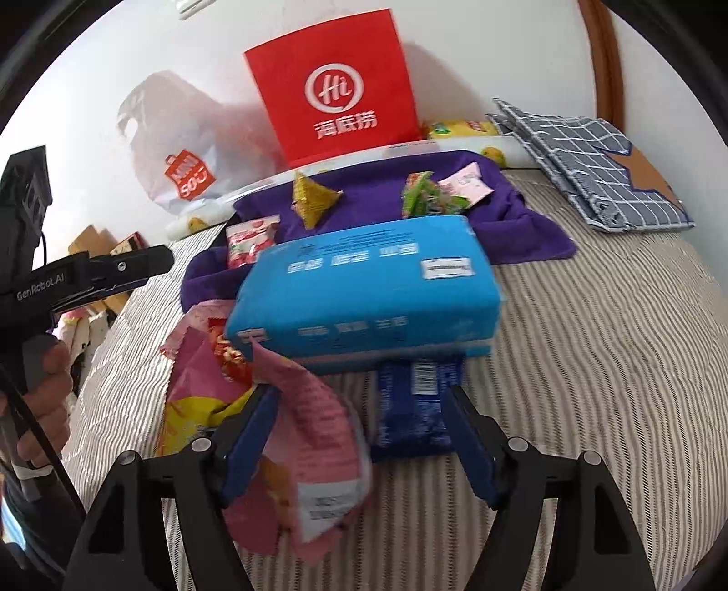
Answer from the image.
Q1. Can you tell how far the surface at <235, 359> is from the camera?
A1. Around 17.9 cm

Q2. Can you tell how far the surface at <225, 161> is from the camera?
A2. Around 36.9 cm

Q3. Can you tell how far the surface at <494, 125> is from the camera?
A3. Around 37.8 cm

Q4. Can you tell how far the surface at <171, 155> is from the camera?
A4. Around 33.5 cm

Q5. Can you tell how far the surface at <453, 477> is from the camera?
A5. Around 12.1 cm

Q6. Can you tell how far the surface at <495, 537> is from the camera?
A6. Around 4.1 cm

